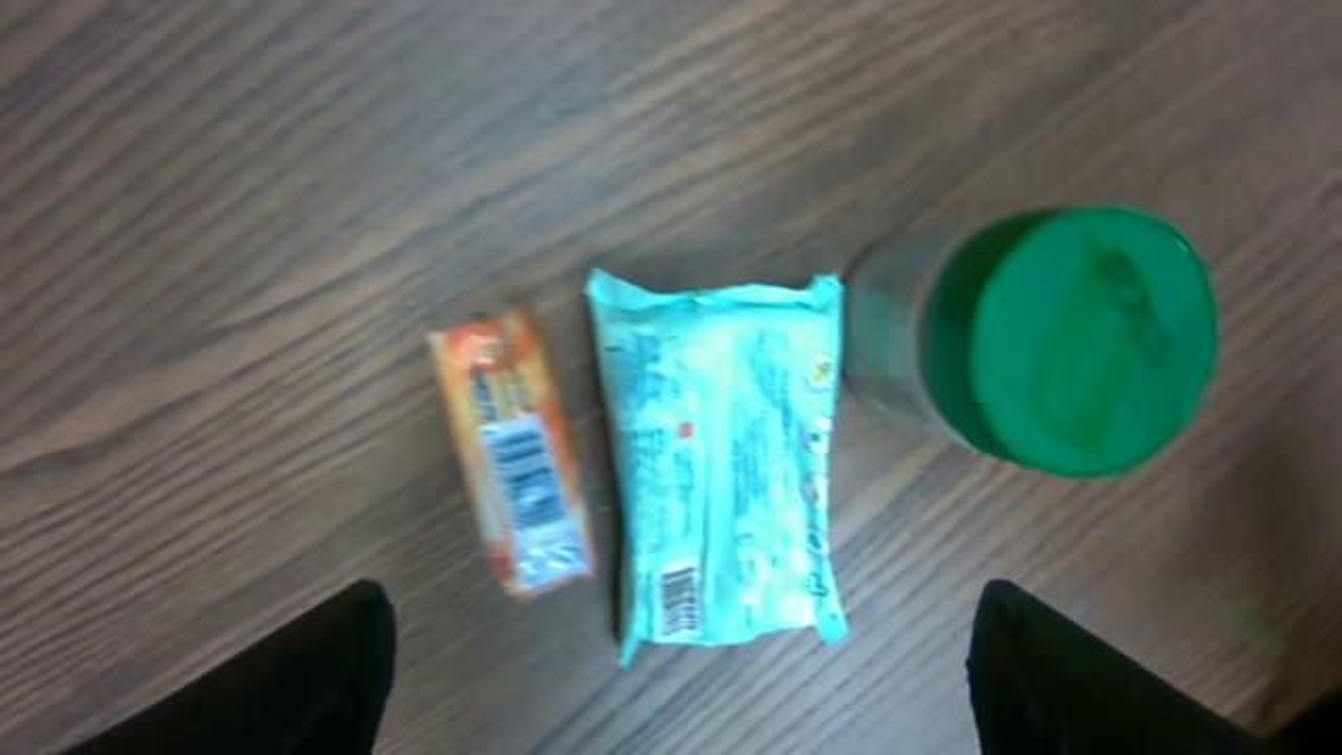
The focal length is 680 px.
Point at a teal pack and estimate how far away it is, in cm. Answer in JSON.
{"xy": [720, 357], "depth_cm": 20.6}
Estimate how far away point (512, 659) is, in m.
0.235
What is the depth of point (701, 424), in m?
0.211
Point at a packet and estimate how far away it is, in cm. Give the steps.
Pixel: (495, 380)
Edges: (479, 319), (553, 586)
Span in the image = sqrt((553 - 479)^2 + (586 - 319)^2) = 277 px
Actual span: about 7.2 cm
Distance from the camera = focal length * actual span / span in the image = 680 * 7.2 / 277 = 17.7 cm
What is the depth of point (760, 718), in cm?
25.4
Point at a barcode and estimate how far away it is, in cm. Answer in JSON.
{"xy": [678, 579], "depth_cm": 22.1}
